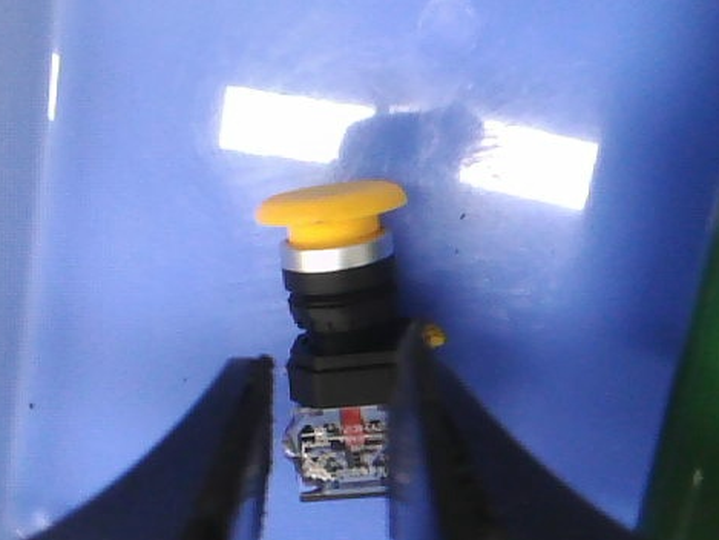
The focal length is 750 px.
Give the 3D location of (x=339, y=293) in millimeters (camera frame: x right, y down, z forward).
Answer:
(-5, 6, 185)

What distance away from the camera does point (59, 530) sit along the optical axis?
0.074 meters

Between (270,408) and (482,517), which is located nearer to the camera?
(482,517)

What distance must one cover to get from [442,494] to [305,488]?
11.4 centimetres

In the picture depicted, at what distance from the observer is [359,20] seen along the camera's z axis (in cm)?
20.5

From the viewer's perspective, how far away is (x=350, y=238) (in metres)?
0.182

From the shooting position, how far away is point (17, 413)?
0.750ft

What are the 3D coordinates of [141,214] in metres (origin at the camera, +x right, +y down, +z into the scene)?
(-0.064, -0.017, 0.220)

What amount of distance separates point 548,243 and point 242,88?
0.314ft

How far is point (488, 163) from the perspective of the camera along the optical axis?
207 millimetres

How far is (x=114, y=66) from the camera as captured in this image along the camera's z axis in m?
0.213

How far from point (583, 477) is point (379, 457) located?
0.211 feet

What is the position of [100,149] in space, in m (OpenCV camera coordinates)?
(-0.076, -0.035, 0.217)

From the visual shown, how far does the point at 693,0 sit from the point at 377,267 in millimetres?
105

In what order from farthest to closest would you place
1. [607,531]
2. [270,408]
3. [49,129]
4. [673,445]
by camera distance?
[49,129] > [673,445] > [270,408] > [607,531]

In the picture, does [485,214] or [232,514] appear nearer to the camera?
[232,514]

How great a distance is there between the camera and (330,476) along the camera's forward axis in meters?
0.197

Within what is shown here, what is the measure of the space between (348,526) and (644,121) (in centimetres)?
14.3

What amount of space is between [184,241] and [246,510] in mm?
132

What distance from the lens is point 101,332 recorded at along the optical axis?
227 millimetres

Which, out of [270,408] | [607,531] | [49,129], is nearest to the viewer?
[607,531]

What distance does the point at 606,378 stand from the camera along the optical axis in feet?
0.702

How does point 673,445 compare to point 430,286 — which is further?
point 430,286
